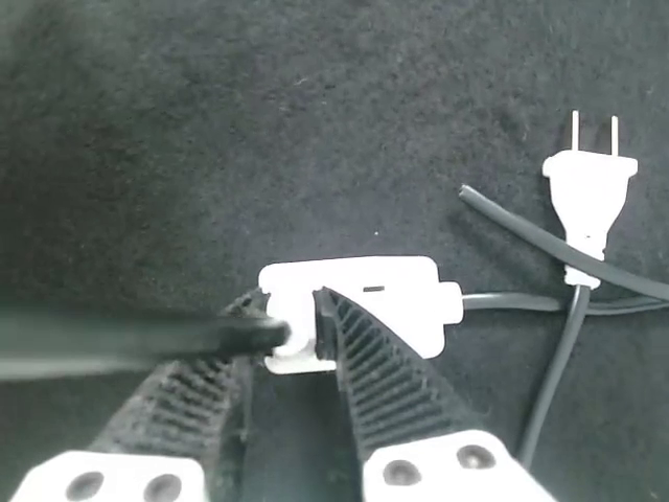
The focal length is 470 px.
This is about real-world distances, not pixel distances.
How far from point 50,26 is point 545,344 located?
0.170m

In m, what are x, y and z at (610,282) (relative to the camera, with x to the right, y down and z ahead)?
(0.082, 0.011, 0.138)

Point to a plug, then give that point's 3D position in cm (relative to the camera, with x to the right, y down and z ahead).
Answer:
(587, 187), at (7.2, -1.6, 13.3)

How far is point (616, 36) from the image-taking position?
14.2cm

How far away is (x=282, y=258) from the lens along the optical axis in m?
0.137

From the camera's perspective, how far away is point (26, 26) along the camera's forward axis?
0.135m

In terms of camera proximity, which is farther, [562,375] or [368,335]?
[562,375]

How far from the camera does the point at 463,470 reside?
75 millimetres

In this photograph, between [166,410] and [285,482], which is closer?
[166,410]

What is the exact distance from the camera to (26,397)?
133mm

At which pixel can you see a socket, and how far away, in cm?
[366, 299], 12.7 cm

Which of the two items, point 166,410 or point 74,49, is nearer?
point 166,410

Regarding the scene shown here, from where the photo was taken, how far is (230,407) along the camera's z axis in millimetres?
90

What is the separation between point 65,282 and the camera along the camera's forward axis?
0.134m

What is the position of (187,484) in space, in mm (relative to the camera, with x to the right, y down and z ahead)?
(-21, 36, 71)

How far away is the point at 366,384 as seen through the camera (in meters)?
0.095

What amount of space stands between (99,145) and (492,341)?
12.6 centimetres

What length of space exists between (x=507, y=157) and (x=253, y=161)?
0.075m

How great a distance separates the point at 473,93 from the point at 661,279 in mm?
79
